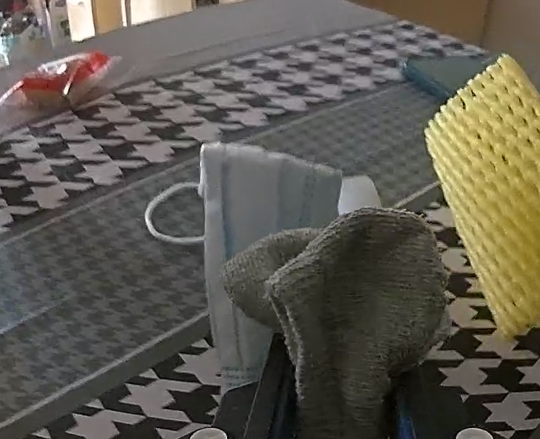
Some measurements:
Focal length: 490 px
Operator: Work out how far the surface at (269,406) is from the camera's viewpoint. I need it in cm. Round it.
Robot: The depth is 9 cm.
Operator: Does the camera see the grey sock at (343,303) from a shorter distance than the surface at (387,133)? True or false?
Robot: True.
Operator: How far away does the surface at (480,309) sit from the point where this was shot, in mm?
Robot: Estimated at 199 mm.
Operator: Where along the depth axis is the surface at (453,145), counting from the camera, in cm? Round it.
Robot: The surface at (453,145) sits about 22 cm away.
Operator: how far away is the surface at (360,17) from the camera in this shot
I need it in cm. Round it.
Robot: Its depth is about 53 cm.
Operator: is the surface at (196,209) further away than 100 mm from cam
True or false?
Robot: True.
